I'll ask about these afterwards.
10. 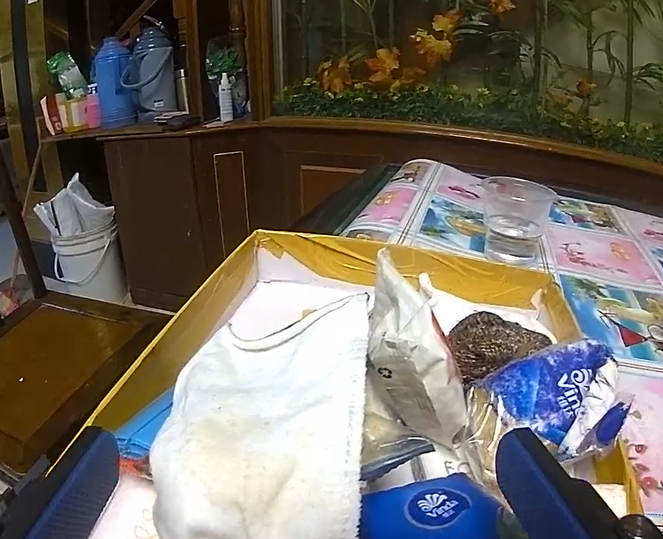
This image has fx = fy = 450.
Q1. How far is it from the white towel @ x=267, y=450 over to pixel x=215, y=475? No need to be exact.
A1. 2 centimeters.

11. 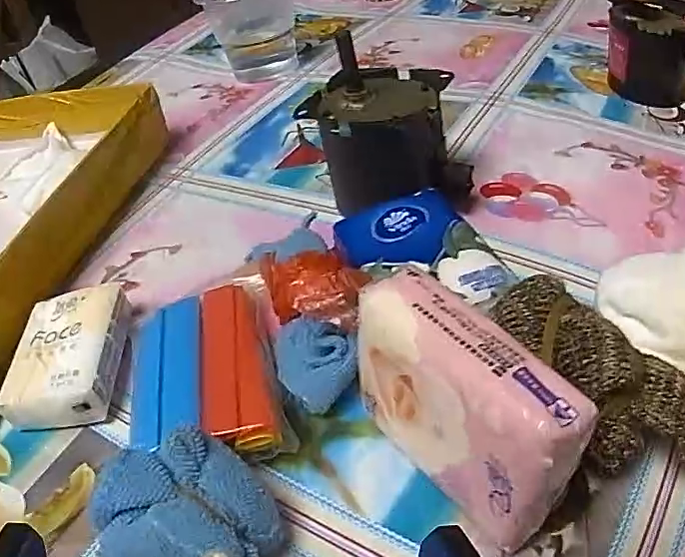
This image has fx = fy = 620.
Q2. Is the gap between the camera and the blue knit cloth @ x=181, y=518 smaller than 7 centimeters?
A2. No.

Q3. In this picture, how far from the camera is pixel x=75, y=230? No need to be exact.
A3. 31 centimeters.

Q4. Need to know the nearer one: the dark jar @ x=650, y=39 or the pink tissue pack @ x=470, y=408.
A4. The pink tissue pack.

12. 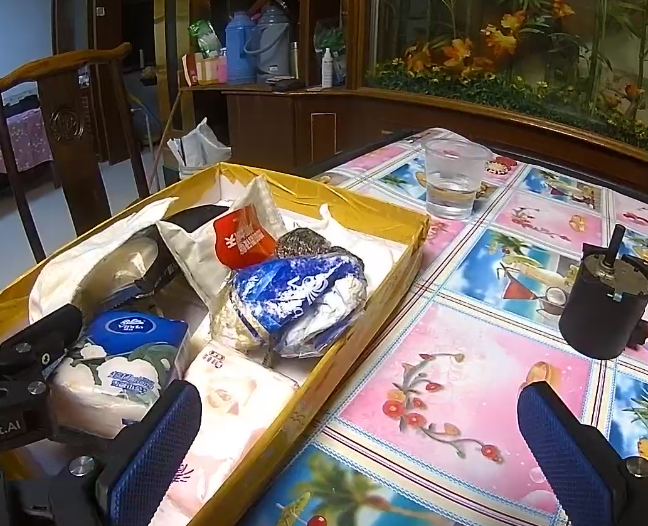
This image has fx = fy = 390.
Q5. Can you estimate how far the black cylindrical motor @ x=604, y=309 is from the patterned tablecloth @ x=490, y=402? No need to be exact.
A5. 10 centimeters.

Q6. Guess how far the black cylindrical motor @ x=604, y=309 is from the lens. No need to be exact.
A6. 20 centimeters.

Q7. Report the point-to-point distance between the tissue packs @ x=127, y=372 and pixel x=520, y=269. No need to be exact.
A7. 31 centimeters.

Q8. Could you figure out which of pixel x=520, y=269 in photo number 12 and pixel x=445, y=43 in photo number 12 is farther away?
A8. Pixel x=445, y=43 in photo number 12.

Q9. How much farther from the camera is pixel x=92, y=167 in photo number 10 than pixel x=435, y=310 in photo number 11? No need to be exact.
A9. 152 centimeters.

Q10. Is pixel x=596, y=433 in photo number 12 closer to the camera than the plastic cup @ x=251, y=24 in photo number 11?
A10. Yes.

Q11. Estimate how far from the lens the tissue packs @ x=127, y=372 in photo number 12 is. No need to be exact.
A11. 14 centimeters.

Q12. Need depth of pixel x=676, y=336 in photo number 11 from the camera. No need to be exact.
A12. 20 centimeters.

